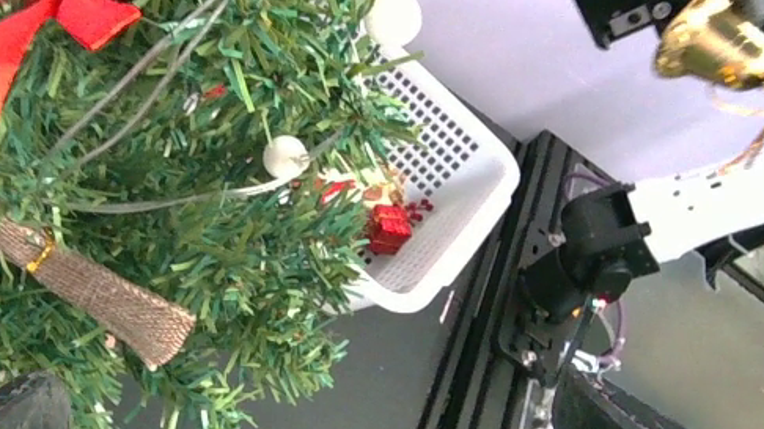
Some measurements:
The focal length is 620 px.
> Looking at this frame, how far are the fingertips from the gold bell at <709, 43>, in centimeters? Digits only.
19
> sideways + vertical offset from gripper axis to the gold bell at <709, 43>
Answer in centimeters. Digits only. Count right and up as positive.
13, 3
